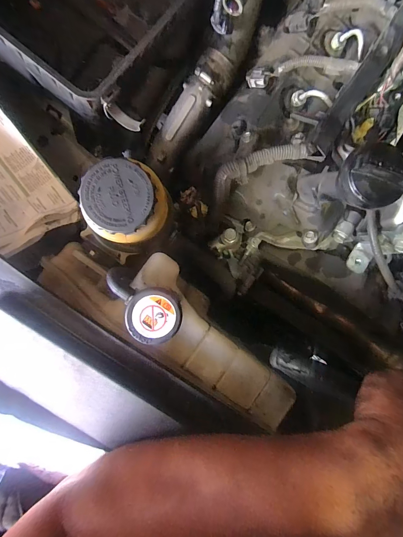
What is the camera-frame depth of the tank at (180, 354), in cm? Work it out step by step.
Opposite edges: (59, 252), (295, 400)
Real size parallel to the image plane: about 29.2 cm
Apparent size = sqrt((295 - 59)^2 + (400 - 252)^2) = 279 px
Focal length: about 280 px
Depth = focal length * real size / apparent size = 280 * 29.2 / 279 = 29.3 cm
